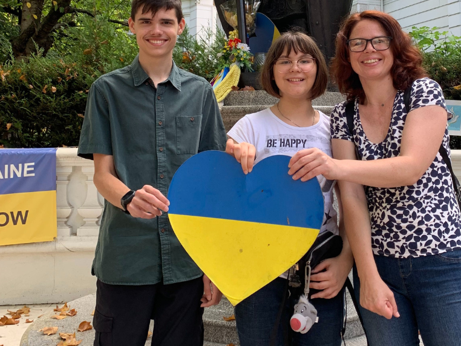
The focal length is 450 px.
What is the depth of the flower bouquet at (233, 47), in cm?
342.4
